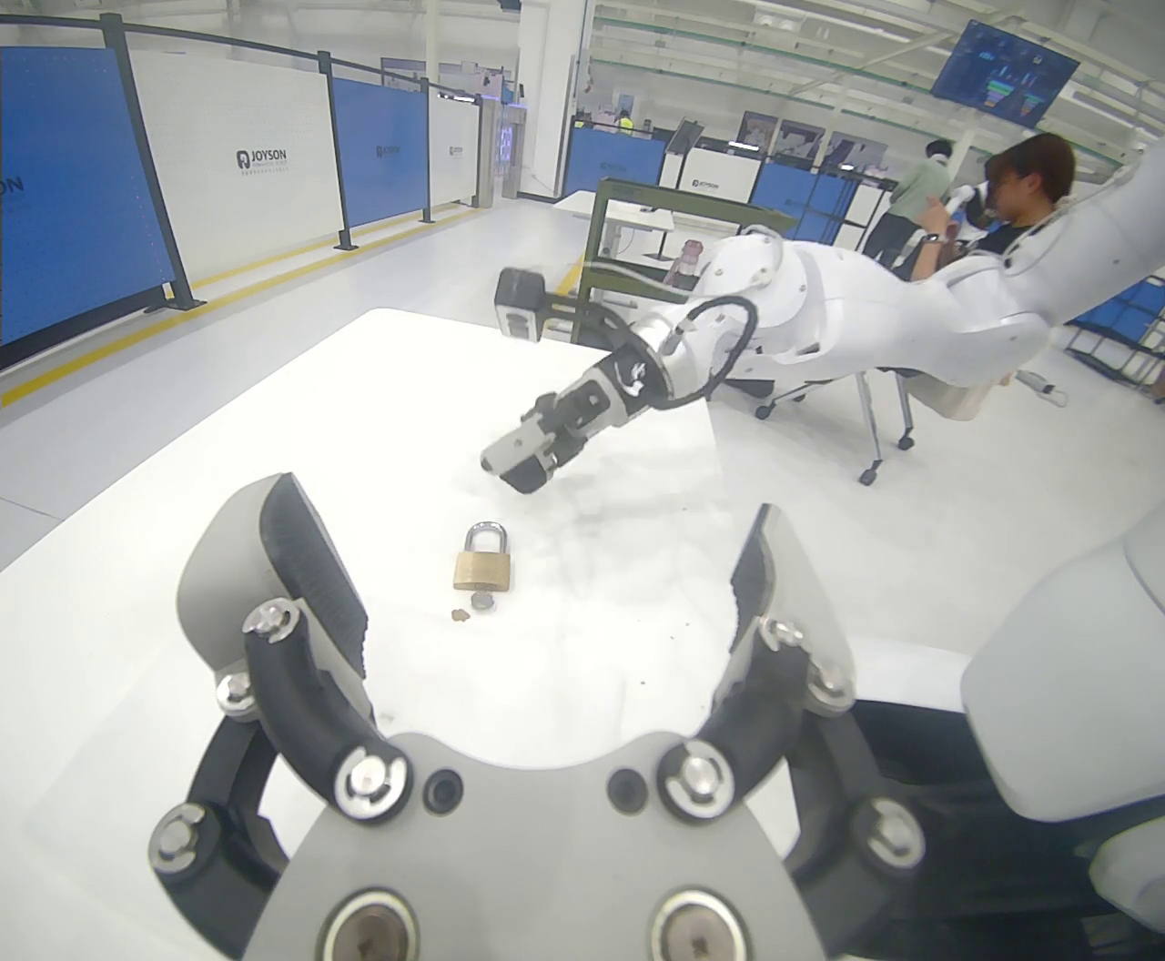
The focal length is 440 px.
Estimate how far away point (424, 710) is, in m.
0.273
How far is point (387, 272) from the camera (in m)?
2.913
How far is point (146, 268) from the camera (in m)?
1.837
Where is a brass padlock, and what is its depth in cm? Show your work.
Pixel: (479, 571)
Opposite edges: (458, 556), (509, 556)
Size in pixels = 509 − 458 = 51 px
Actual size ≈ 4.2 cm
Depth = focal length × actual size / size in pixels = 440 × 4.2 / 51 = 36.2 cm
